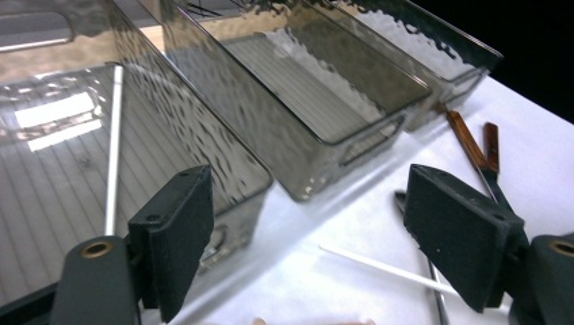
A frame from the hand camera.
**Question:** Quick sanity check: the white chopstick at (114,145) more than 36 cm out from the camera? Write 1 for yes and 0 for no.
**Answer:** 0

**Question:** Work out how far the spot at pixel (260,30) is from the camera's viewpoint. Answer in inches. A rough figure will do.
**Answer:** About 17 in

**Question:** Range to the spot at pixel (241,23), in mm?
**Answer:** About 400 mm

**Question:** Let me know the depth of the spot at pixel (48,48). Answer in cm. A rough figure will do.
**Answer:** About 27 cm

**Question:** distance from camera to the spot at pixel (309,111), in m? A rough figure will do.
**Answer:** About 0.34 m

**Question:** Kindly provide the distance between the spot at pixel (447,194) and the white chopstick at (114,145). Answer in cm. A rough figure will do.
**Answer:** About 25 cm

